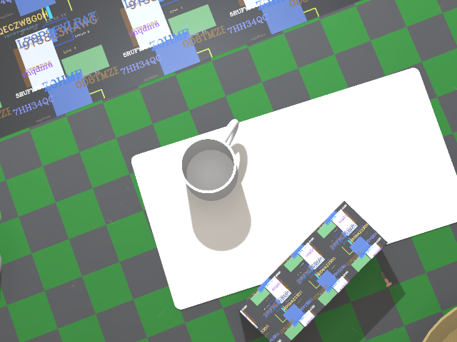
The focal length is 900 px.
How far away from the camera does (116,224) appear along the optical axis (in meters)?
1.171

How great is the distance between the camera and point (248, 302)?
1.081 metres

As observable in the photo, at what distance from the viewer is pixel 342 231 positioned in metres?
1.090

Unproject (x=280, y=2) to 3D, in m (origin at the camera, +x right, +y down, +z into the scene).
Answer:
(0.110, -0.353, 1.887)

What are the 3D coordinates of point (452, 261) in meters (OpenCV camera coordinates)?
(0.285, 0.115, 1.151)

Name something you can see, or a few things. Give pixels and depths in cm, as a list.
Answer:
- mug (211, 165): 117.3 cm

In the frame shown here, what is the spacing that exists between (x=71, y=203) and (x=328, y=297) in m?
0.355

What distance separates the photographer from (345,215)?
3.587ft

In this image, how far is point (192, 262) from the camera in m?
1.159

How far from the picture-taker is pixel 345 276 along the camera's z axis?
1.082 m

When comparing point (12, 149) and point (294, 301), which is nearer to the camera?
point (294, 301)

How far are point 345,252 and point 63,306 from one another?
1.202 feet

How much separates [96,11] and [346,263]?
101.7 centimetres

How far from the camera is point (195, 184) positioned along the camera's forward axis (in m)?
1.170

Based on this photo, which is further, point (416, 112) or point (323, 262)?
point (416, 112)

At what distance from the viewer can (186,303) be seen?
1.152 metres

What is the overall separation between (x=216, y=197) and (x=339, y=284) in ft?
0.626

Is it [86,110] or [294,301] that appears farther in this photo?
[86,110]
